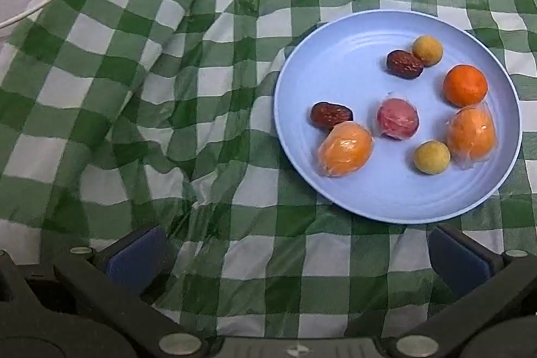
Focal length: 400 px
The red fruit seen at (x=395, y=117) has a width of 3.2 cm.
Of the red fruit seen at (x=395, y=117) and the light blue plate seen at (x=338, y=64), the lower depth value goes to the red fruit.
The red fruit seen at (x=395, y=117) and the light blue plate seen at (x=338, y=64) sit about 7.9 cm from each other.
